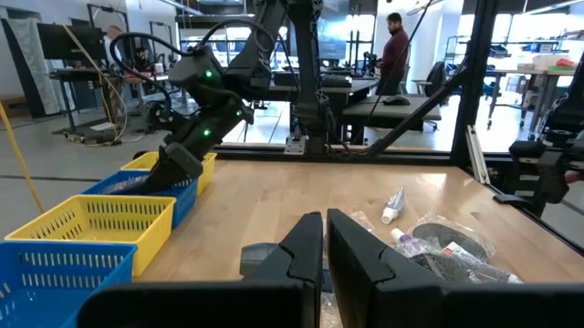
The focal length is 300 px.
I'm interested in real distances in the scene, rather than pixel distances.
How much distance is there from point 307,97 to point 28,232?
1.826 ft

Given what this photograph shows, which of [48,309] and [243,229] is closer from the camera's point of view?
[48,309]

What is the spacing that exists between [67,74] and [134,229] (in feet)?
13.108

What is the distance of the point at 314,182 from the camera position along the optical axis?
654 mm

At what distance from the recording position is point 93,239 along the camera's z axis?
1.424 feet

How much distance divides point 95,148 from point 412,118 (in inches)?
145.46

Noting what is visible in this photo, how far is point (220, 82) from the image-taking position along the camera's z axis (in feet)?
1.510

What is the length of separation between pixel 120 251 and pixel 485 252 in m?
0.458

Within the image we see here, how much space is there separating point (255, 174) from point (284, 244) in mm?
632

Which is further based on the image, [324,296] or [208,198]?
[208,198]

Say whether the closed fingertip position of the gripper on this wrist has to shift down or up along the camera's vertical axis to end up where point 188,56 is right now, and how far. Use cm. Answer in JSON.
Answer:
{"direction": "up", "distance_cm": 19.0}

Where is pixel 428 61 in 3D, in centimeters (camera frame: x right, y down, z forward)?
(178.1, -142.2, 390.7)

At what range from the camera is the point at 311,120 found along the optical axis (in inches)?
29.27

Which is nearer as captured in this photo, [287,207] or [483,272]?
[483,272]

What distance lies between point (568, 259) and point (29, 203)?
115.13 inches

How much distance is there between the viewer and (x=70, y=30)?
3248 mm

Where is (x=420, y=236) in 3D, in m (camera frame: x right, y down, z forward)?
(0.184, 0.100, 0.430)

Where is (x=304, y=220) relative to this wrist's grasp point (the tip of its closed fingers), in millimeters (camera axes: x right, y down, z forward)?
(-7, -2, -15)

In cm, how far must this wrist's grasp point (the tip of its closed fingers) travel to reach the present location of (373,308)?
5.0

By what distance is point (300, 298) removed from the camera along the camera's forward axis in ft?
0.116

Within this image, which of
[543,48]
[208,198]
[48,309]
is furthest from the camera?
[543,48]

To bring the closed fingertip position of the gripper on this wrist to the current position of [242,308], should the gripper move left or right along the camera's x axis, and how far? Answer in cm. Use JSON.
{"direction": "left", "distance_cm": 1.7}

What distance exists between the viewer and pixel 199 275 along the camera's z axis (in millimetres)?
369

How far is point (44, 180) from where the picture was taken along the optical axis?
8.086 ft

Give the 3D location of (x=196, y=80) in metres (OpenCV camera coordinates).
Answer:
(-0.139, -0.125, 0.420)

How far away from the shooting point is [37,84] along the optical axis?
365.6cm

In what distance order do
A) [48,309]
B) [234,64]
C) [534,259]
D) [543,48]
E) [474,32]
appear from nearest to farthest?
[48,309], [534,259], [234,64], [474,32], [543,48]
